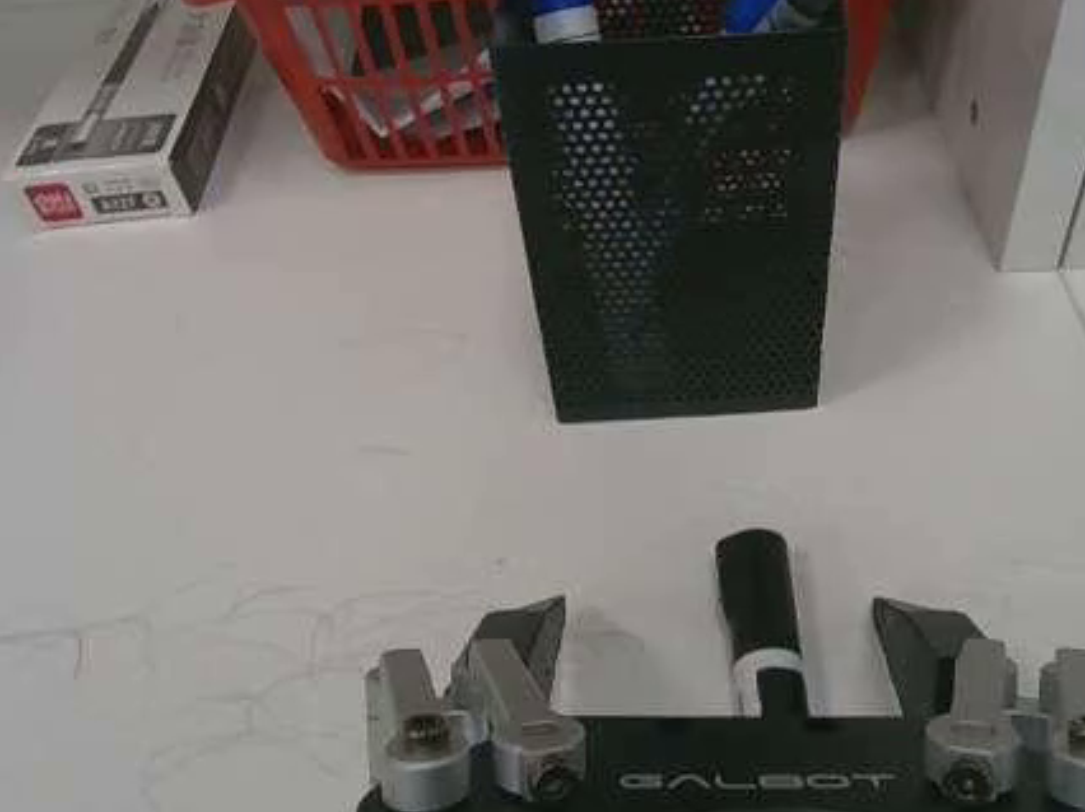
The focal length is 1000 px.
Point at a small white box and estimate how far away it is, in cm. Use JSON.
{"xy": [120, 146], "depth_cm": 34.1}
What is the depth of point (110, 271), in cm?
33.0
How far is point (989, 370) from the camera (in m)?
0.28
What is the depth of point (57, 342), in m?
0.31
